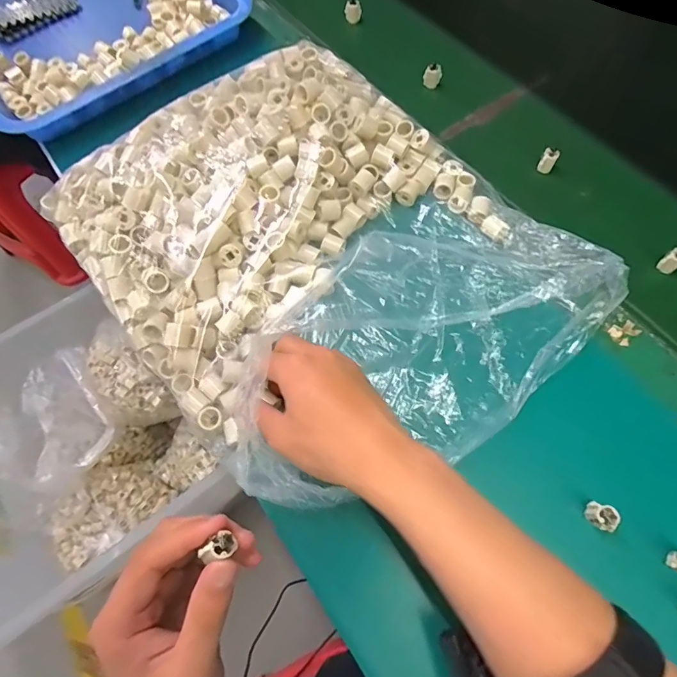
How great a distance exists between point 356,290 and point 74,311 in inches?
26.85

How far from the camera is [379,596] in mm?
331

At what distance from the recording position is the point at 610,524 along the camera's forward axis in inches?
11.60

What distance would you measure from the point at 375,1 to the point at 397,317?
450mm

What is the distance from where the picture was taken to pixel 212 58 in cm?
58.2

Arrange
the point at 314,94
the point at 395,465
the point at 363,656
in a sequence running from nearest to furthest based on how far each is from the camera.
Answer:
the point at 395,465, the point at 363,656, the point at 314,94

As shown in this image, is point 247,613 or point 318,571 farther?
point 247,613

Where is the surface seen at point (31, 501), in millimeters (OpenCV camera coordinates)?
(-582, 308, 814)

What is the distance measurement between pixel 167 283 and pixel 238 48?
41.3 centimetres

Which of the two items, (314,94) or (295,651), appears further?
(295,651)

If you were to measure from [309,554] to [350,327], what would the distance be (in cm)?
18.8

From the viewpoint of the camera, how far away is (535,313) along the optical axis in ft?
1.248

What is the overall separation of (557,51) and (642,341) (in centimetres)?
97.1

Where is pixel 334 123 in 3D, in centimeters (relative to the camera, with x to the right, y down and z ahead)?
(-0.3, -21.0, 42.0)

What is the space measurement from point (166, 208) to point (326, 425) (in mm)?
238

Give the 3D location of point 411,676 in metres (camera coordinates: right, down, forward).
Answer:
(0.052, 0.243, 0.310)

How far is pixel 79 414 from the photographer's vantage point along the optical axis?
2.942 feet

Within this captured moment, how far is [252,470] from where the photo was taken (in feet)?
0.981

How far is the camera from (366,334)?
1.258 feet

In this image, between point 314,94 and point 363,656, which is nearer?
point 363,656

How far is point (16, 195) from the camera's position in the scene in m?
1.121

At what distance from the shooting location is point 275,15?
578 millimetres

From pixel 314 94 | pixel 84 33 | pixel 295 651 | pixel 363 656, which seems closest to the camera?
pixel 363 656
